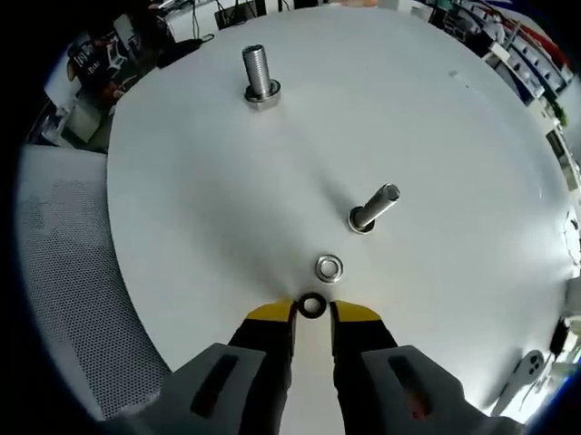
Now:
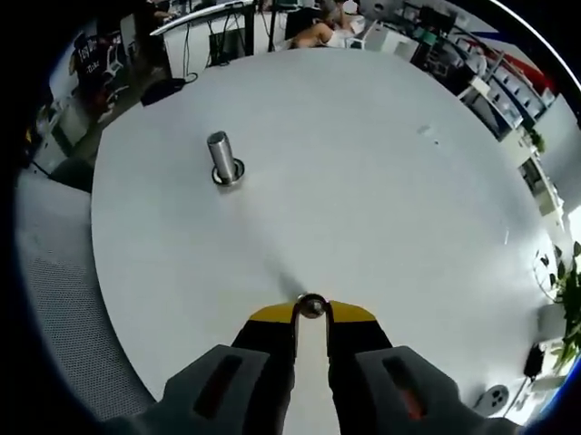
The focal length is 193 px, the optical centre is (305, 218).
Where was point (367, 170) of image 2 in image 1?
[407, 97]
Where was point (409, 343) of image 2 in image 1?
[471, 284]
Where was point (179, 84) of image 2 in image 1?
[196, 44]
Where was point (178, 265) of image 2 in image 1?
[202, 191]
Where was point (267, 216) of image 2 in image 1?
[309, 130]
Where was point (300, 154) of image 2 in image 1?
[337, 79]
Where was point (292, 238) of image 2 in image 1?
[340, 151]
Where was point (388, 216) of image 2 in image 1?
[436, 139]
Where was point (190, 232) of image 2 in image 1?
[218, 155]
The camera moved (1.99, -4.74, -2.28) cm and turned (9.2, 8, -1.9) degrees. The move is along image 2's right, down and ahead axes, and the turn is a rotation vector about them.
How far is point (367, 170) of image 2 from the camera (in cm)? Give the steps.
Same point in image 1: (407, 97)
Lens distortion: too large to triangulate
Depth ≈ 22.3 cm
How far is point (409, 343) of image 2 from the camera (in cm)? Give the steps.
Same point in image 1: (471, 284)
Lens distortion: too large to triangulate
Depth ≈ 14.5 cm
